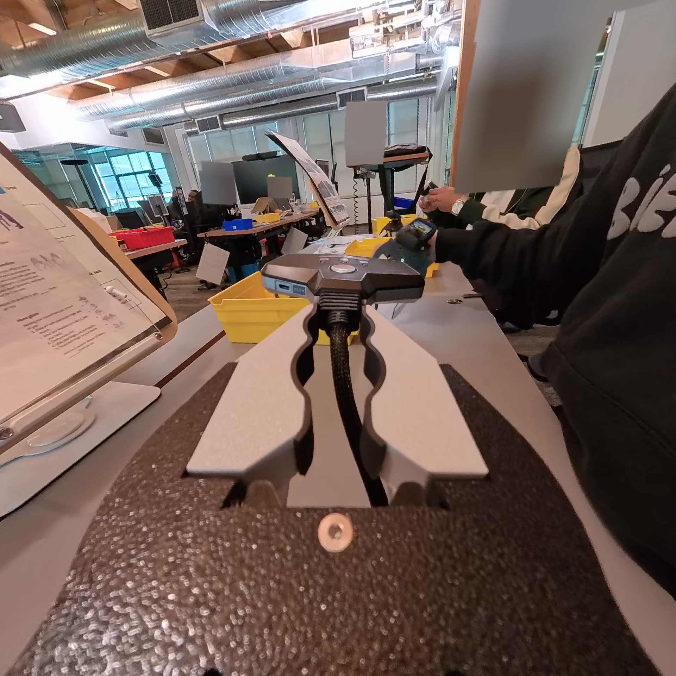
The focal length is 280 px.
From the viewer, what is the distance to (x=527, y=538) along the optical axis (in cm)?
5.3

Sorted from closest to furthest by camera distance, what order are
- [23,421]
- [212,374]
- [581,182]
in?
[23,421], [212,374], [581,182]

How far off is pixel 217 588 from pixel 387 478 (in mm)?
43

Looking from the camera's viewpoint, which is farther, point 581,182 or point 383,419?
point 581,182

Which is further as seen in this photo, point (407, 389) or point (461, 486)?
point (407, 389)

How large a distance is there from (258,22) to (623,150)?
4.075 m

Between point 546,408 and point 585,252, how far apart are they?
0.715ft

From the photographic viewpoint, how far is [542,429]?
1.072ft

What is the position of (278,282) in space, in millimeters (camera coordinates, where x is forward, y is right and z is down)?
(175, -37, -34)

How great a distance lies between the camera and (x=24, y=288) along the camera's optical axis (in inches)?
12.58

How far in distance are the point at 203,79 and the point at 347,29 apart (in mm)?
2512

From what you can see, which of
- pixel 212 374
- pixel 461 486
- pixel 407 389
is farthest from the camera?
pixel 212 374

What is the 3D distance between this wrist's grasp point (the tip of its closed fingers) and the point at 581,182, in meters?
1.236

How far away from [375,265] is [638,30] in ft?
14.776

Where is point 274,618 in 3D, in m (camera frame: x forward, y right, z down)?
(0.041, -0.009, 0.040)

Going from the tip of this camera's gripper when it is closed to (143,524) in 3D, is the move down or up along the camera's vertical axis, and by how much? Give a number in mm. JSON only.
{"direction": "down", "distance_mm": 50}

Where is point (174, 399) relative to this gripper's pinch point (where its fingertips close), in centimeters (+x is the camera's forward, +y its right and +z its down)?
(29.9, -26.0, 11.2)

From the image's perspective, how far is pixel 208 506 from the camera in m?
0.057

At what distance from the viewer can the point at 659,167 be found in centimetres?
25.8

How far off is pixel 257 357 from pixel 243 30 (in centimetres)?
441.7

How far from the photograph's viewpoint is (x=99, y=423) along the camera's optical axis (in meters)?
0.410

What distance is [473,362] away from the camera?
459 mm

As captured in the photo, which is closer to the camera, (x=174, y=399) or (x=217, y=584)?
(x=217, y=584)

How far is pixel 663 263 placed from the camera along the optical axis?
22.1 centimetres

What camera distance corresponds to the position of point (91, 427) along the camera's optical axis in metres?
0.405

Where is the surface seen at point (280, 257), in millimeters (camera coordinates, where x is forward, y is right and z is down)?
(189, -39, -54)

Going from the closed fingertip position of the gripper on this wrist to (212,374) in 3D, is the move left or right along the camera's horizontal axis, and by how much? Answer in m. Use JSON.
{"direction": "left", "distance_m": 0.224}
